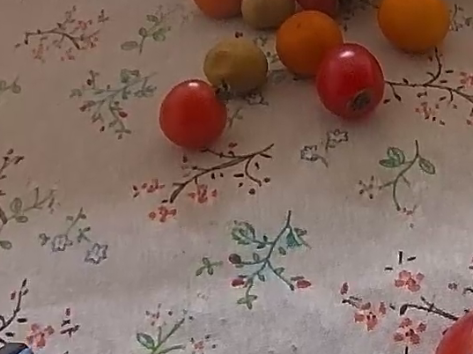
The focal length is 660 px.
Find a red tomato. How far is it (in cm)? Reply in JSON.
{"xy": [351, 77], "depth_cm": 27.3}
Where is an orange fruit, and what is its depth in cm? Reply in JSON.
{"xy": [415, 17], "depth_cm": 29.5}
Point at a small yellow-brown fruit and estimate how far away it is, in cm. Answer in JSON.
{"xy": [234, 64], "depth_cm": 29.5}
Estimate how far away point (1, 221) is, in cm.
28.0
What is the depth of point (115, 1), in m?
0.382
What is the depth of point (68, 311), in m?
0.244
